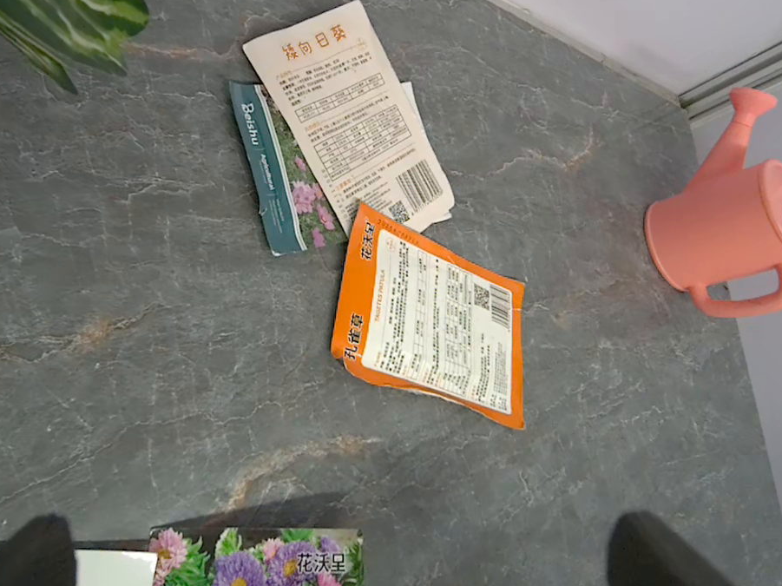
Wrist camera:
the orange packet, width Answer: Looks like 0.106 metres.
